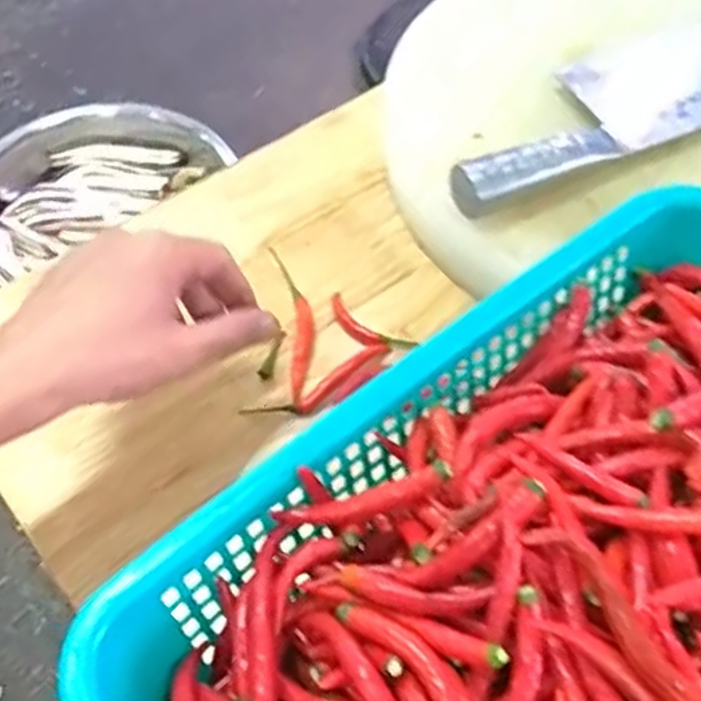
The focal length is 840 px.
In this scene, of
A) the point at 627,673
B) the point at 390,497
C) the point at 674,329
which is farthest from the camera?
the point at 674,329

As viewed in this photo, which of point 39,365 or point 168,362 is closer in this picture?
point 39,365

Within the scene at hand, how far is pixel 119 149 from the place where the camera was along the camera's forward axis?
1.53 m

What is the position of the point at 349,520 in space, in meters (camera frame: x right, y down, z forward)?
(-0.001, 0.071, 0.341)

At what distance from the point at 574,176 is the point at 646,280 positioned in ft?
0.37

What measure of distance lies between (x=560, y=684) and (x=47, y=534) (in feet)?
0.96

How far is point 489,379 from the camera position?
1.353ft

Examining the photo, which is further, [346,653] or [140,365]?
[140,365]

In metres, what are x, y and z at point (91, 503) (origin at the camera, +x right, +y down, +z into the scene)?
(-0.144, 0.085, 0.462)

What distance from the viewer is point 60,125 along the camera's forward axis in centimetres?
153.5

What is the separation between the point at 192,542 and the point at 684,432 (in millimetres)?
199

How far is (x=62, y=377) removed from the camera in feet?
1.20

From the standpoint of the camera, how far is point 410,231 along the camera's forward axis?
1.873 ft

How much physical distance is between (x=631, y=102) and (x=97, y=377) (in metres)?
0.39

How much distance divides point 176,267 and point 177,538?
0.475ft

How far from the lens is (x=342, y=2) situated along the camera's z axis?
2007 mm

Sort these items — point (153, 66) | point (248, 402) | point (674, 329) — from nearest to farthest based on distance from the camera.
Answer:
point (674, 329) < point (248, 402) < point (153, 66)

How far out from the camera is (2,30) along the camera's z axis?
190.1 centimetres

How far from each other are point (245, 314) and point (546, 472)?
187mm

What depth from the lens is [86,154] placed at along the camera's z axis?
154.3 cm

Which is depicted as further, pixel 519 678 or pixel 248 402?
pixel 248 402

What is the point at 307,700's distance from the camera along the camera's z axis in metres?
0.31

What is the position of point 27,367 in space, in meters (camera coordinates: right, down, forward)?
(-0.139, 0.008, 0.363)
